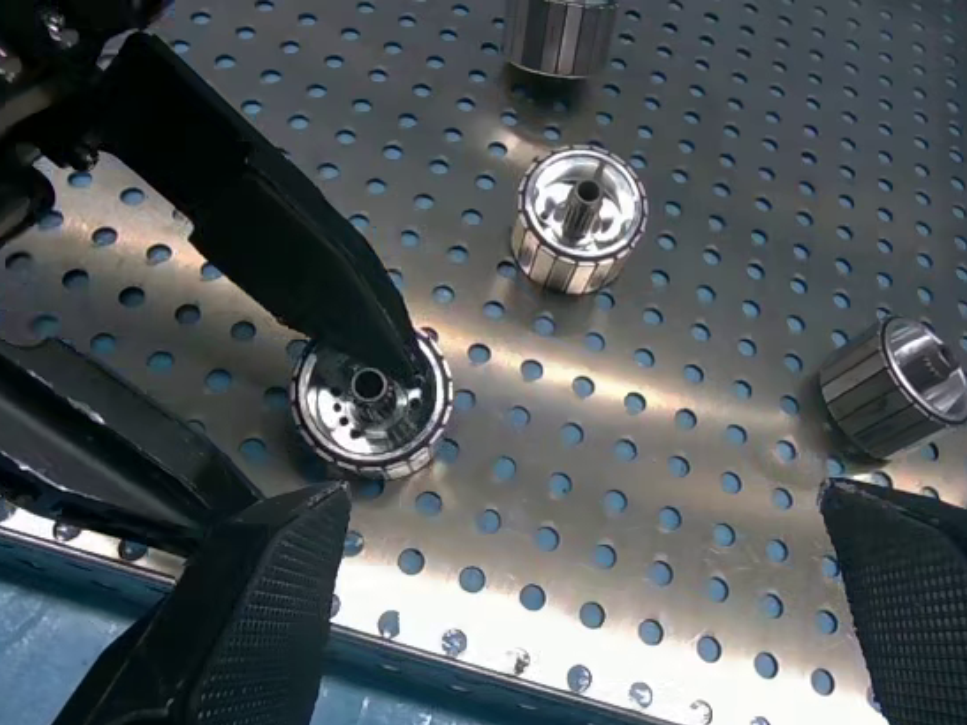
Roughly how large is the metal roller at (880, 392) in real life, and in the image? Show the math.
Physical span ≈ 4.0 cm
Edge pixels: (832, 417), (955, 355)
Span in the image = √((955 − 832)² + (417 − 355)²) = 138 px
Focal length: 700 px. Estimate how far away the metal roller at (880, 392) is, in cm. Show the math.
Distance from the camera = focal length × physical span ÷ span in the image = 700 × 4.0 ÷ 138 = 20.3 cm
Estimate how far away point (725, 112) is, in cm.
27.5
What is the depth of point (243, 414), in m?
0.183
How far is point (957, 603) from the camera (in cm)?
7.3
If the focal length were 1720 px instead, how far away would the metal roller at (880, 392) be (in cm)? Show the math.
Distance from the camera = focal length × physical span ÷ span in the image = 1720 × 4.0 ÷ 138 = 49.9 cm
